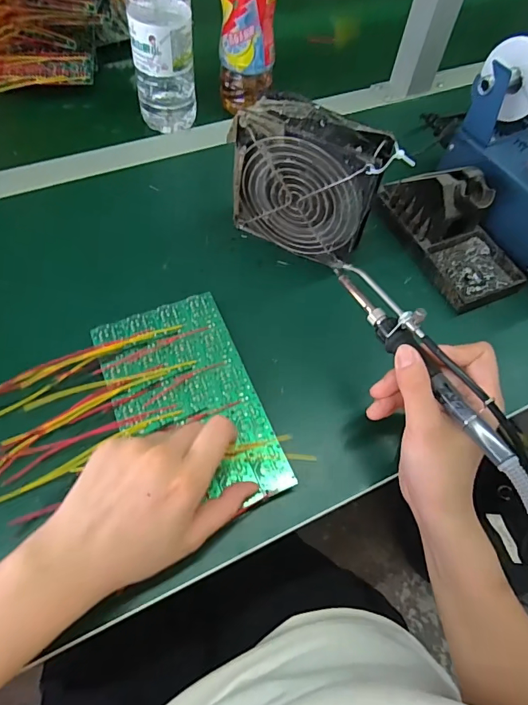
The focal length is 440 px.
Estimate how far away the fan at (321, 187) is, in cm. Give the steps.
Opposite edges: (227, 137), (375, 196)
Actual span ≈ 14.0 cm
Apparent span = √((375 − 227)² + (196 − 137)²) = 159 px
Depth = focal length × actual span ÷ apparent span = 440 × 14.0 ÷ 159 = 38.7 cm
